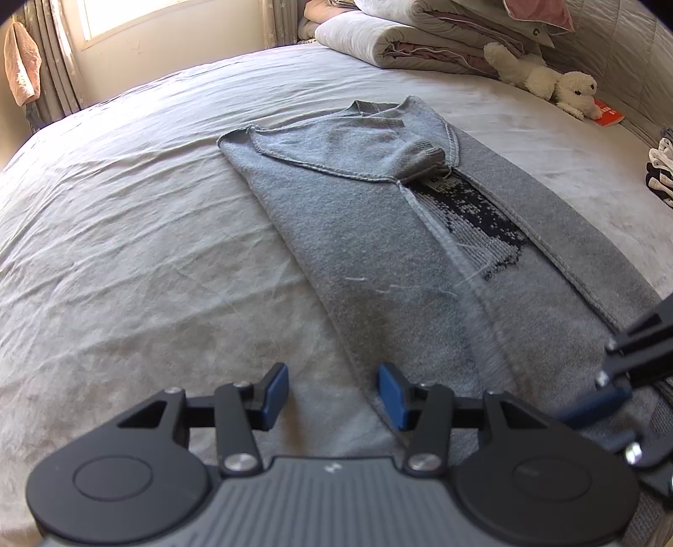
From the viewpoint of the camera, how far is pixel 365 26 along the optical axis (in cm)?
62.4

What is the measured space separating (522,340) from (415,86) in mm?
571

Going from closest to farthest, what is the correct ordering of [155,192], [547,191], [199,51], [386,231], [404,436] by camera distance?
[404,436]
[386,231]
[547,191]
[155,192]
[199,51]

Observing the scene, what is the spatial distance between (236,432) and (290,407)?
0.08 metres

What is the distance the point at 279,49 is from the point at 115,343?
138.3 cm

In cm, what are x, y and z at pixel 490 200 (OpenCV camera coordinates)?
(14.0, -8.4, 24.5)

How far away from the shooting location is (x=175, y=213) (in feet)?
0.87

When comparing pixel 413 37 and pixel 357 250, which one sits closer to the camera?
pixel 357 250

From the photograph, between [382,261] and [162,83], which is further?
[162,83]

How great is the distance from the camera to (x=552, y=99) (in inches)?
20.25

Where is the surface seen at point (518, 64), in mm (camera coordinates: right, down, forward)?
(469, -583, 522)

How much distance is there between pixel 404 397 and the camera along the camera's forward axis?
0.11 meters

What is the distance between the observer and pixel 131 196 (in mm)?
301

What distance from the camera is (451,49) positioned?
1.951 ft

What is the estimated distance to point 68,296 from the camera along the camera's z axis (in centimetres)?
20.6

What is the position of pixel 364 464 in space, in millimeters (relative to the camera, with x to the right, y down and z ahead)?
(7, 34, 57)

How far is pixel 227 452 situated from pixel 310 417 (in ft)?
0.30

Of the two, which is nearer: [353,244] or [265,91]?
[353,244]

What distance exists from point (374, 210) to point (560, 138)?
1.453 feet

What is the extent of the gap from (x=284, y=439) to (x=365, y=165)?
0.789 ft

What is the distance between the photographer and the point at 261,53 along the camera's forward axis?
3.236ft

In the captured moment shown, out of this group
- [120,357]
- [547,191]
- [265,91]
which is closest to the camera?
[120,357]

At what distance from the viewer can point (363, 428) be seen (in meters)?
0.14
